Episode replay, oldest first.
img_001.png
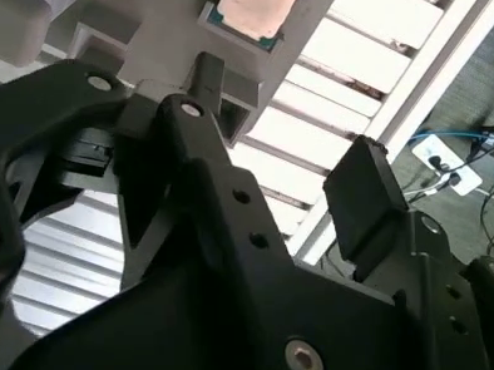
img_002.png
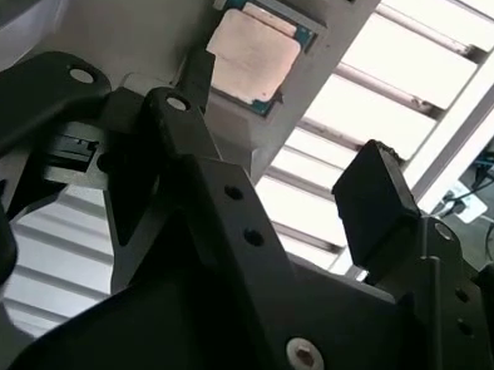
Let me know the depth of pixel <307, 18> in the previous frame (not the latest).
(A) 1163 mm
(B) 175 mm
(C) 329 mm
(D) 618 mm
(C) 329 mm
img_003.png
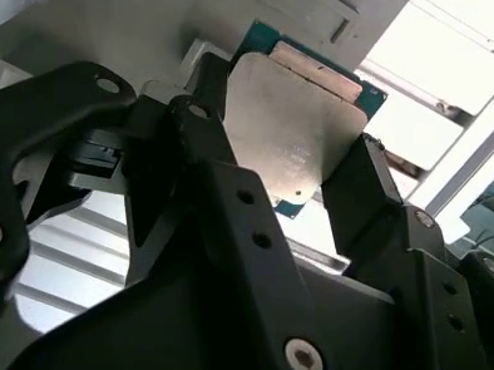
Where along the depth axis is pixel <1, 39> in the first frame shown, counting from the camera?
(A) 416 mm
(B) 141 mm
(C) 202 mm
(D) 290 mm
(C) 202 mm
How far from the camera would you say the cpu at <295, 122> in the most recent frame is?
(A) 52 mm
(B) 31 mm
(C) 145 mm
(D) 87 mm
(C) 145 mm
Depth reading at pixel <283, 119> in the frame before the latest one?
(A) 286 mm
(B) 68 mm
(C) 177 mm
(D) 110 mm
(A) 286 mm
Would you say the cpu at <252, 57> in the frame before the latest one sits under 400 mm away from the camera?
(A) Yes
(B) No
(A) Yes
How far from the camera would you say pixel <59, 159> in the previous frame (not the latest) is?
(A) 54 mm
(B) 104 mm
(B) 104 mm
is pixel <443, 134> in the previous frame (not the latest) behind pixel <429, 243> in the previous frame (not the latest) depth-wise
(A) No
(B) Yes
(B) Yes
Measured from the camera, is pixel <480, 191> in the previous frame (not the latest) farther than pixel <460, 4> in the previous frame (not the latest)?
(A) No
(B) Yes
(B) Yes
